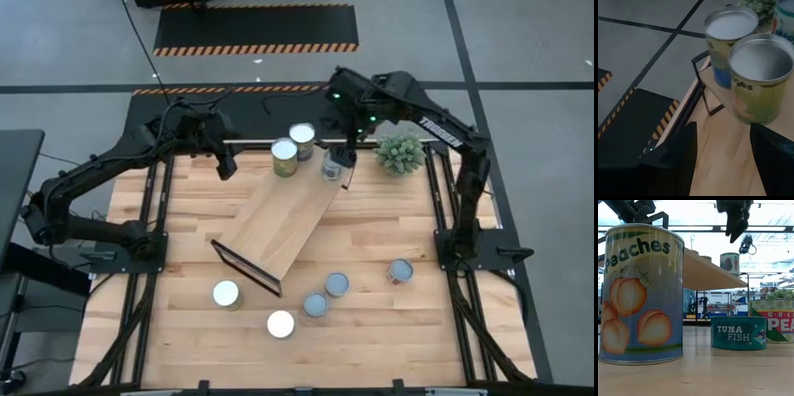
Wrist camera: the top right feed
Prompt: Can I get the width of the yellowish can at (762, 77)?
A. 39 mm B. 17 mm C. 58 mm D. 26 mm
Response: C.

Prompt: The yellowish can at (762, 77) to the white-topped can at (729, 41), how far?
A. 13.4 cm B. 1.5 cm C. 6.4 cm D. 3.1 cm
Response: C.

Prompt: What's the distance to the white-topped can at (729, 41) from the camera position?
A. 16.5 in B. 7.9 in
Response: B.

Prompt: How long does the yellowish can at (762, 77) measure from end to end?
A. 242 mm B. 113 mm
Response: B.

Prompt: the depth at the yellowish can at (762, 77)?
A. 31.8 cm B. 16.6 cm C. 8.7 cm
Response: B.

